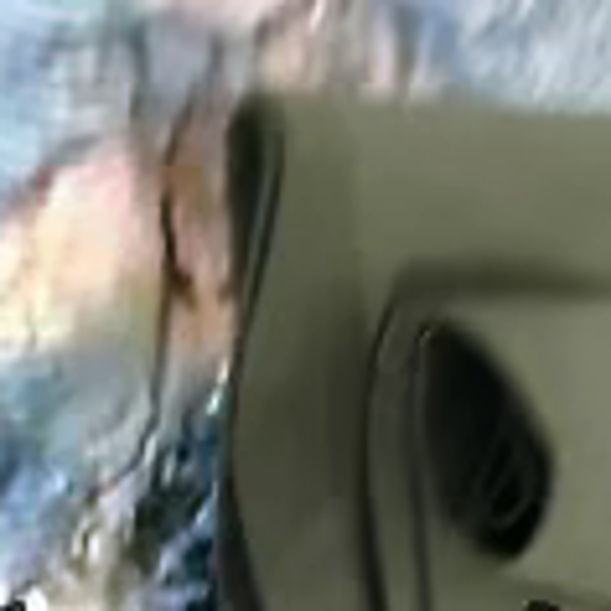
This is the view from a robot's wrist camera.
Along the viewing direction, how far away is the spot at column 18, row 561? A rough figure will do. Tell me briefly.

About 8 inches from the camera.

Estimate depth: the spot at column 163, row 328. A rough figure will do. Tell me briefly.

The spot at column 163, row 328 sits about 8 inches away.

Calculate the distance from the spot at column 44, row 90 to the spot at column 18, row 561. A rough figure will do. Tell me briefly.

They're about 3 inches apart.

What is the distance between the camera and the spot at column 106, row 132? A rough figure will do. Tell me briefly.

8 inches.

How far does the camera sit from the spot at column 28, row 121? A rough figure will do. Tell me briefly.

About 8 inches from the camera.

